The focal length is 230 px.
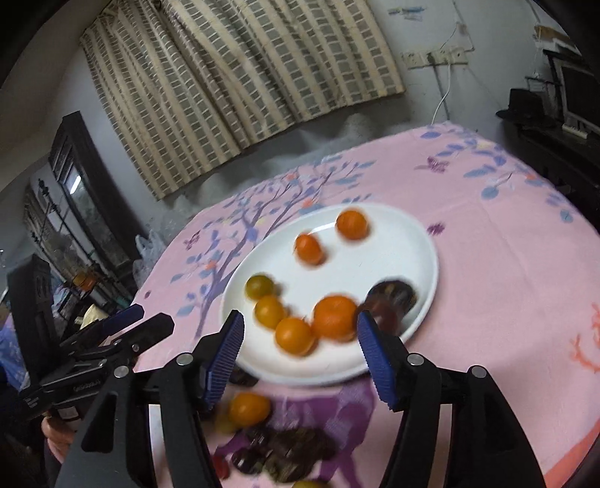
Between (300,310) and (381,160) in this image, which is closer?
(300,310)

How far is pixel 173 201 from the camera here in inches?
50.17

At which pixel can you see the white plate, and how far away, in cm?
[390, 262], 25.0 cm

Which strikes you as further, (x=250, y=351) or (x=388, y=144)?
(x=388, y=144)

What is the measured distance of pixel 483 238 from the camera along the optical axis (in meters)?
0.204

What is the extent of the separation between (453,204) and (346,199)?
7.46 inches

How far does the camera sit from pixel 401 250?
0.251m

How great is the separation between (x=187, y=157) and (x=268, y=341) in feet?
3.841

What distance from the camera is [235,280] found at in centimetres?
31.1

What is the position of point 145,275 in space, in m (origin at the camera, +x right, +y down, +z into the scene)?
(-0.878, 0.112, 1.086)

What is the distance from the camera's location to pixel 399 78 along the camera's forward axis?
24.59 inches

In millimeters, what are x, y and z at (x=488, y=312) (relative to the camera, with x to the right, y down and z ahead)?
(166, 51, 152)

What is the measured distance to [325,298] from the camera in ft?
0.669

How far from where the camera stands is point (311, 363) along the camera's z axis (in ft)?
0.655

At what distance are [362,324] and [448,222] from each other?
22.3cm

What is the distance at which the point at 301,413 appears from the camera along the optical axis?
0.171 metres

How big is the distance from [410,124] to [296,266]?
957 millimetres

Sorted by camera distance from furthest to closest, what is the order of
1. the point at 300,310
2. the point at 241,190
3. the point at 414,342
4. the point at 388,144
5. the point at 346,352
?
the point at 241,190
the point at 388,144
the point at 300,310
the point at 346,352
the point at 414,342
